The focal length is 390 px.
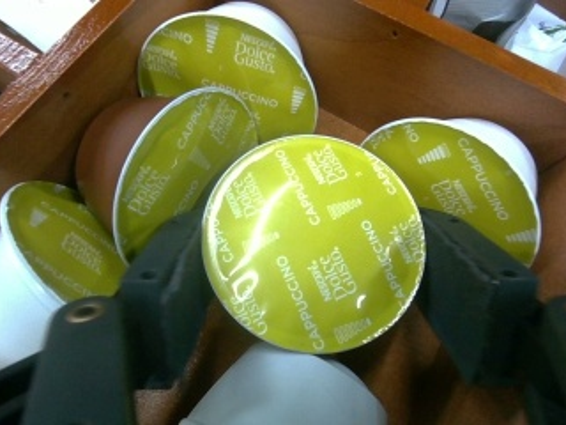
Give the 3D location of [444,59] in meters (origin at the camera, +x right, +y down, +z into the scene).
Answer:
(0.043, -0.041, 0.103)

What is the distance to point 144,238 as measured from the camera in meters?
0.09

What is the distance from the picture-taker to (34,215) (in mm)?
83

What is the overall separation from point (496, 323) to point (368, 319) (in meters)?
0.02

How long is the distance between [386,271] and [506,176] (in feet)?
0.12

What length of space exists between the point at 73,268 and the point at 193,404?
5.5 centimetres

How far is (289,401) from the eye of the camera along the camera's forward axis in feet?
0.25

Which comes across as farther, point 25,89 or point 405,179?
point 405,179

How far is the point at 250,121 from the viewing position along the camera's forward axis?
11.0cm

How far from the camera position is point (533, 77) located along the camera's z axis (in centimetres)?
9.8

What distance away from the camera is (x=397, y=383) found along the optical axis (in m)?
0.12

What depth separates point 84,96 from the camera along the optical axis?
9.5cm

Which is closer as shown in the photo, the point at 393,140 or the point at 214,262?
the point at 214,262

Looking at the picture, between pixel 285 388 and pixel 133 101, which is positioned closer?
pixel 285 388

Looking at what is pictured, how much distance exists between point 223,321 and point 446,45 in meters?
0.10

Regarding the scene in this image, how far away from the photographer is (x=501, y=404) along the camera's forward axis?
0.236 feet

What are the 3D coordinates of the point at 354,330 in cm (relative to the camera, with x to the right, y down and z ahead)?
(1.4, 2.3, 7.6)
